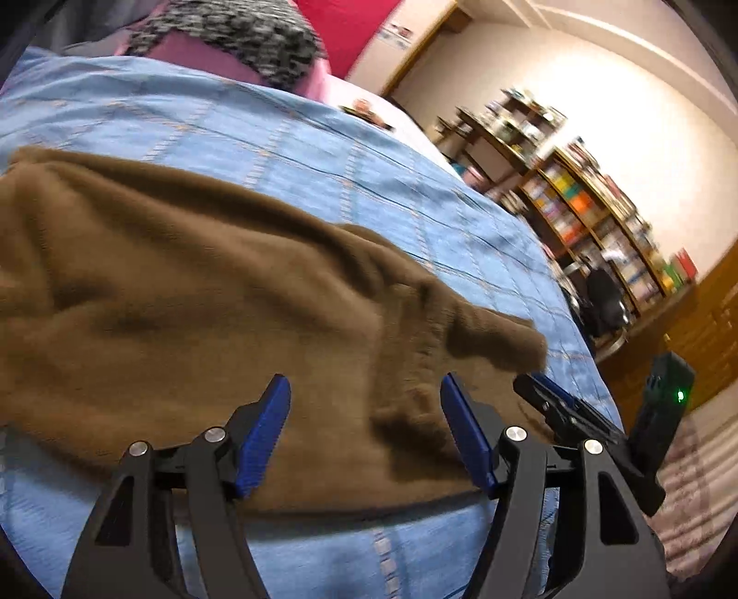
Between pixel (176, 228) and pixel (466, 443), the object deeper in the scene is pixel (176, 228).
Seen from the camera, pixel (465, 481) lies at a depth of 8 inches.
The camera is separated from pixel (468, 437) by 3 inches.
